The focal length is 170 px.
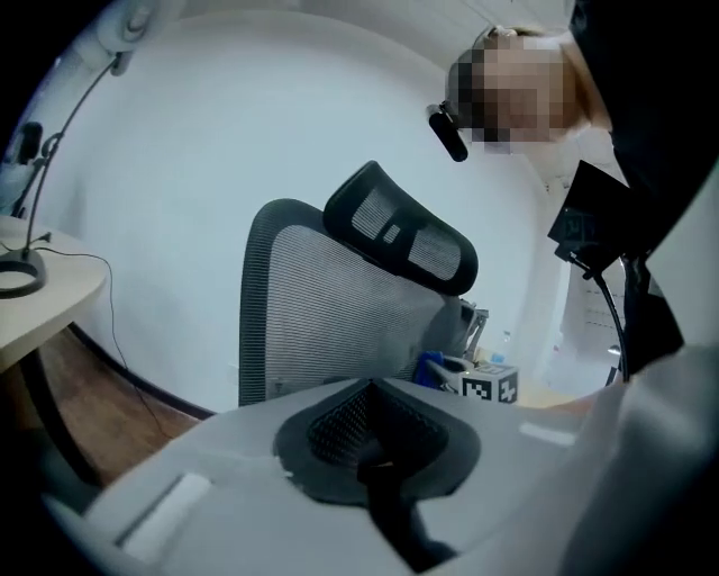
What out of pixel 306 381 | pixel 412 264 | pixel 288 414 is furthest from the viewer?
pixel 412 264

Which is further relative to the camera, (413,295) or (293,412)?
(413,295)

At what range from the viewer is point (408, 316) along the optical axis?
35.1cm

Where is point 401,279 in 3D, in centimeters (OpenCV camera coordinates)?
(7.9, -2.1, 33.9)

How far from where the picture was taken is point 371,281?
1.000 ft

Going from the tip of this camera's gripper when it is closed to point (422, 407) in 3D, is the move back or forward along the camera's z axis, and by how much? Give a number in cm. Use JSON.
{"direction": "back", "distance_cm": 4.1}

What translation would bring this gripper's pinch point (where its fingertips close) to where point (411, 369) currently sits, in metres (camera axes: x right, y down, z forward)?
(0.105, 0.131, 0.254)

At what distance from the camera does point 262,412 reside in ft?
0.203

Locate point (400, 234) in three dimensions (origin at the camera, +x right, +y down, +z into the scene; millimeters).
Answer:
(72, -105, 309)

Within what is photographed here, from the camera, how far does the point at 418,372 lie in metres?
0.364

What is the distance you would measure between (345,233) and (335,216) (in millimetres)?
31

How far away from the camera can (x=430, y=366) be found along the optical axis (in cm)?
34.1

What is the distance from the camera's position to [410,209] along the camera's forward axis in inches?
12.07

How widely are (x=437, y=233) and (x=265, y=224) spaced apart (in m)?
0.326

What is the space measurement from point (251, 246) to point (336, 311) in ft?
0.527

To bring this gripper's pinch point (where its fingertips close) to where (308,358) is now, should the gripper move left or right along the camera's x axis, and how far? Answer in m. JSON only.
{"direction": "left", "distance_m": 0.092}

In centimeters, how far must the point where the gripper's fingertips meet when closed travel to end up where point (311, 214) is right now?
23.5

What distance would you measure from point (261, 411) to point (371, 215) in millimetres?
282

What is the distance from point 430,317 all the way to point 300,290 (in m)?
0.305

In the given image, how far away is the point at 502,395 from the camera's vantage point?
0.610 feet

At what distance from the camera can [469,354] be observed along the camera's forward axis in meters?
0.667

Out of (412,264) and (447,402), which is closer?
(447,402)

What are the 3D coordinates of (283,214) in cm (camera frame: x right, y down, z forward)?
(-11.7, -11.2, 22.5)

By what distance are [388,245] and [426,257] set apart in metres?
0.096

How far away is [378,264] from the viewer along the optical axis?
0.309 meters

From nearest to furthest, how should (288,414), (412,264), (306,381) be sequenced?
(288,414) → (306,381) → (412,264)

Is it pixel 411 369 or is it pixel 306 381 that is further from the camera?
pixel 411 369
